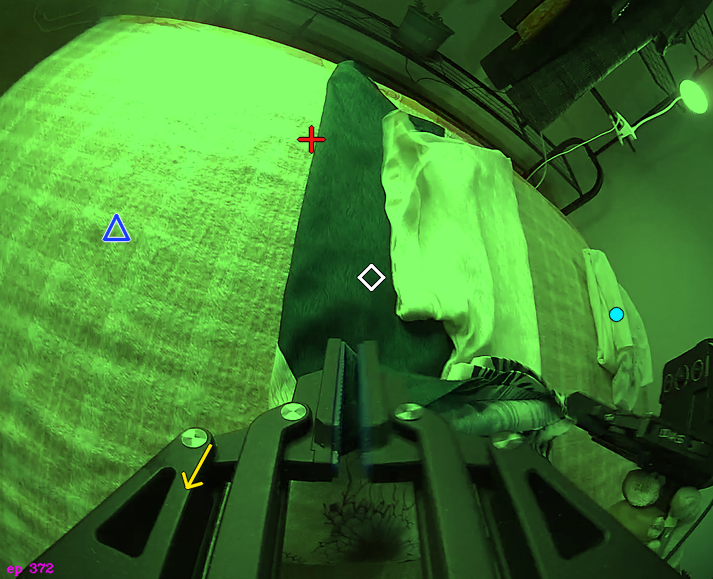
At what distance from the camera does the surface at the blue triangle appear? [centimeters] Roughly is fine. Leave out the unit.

14

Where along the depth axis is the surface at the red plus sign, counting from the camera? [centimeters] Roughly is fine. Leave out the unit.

23

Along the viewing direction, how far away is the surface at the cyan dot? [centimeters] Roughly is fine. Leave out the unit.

32

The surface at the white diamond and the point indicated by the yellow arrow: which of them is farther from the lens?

surface at the white diamond

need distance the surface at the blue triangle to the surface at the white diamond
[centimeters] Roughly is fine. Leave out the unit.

15

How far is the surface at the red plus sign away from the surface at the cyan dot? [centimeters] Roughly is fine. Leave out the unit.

43

